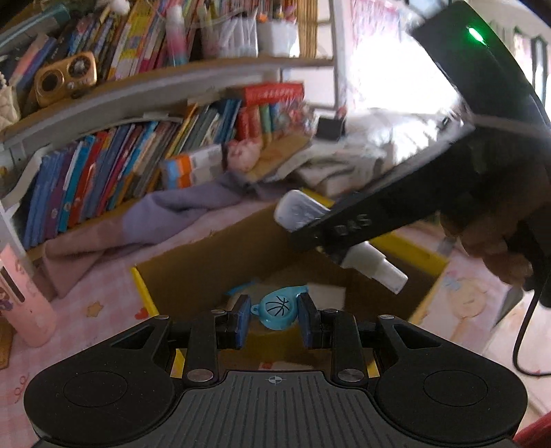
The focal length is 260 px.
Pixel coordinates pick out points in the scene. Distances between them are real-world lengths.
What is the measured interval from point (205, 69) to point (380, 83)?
3.654 feet

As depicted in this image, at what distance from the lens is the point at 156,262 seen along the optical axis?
0.820ft

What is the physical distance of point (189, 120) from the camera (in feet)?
1.828

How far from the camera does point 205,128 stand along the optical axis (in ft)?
1.946

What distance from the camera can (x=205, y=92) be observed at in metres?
0.619

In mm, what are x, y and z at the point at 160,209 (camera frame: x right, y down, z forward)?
(-238, -59, 488)

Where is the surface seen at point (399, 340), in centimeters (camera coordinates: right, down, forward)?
(4.1, 3.4, 7.3)

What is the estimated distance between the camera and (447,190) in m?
0.089

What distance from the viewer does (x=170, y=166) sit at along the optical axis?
0.520m

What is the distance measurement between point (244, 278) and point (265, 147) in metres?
0.443

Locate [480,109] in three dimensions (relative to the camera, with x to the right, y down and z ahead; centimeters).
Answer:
(8.3, -5.2, 7.0)

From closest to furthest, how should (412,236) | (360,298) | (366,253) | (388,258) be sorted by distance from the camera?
1. (366,253)
2. (388,258)
3. (360,298)
4. (412,236)

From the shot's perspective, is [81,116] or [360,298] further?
[81,116]

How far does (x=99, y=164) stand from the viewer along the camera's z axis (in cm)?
46.7

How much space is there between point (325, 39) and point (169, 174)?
24.22 inches

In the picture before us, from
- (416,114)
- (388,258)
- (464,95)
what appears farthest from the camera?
(416,114)

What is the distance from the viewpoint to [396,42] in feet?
3.555

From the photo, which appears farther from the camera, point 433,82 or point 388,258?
point 433,82

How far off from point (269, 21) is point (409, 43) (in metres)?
1.346

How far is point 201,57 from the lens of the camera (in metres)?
0.493

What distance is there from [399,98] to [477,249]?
159.0 cm

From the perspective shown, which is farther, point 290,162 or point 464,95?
point 290,162

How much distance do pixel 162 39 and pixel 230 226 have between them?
1.644 ft
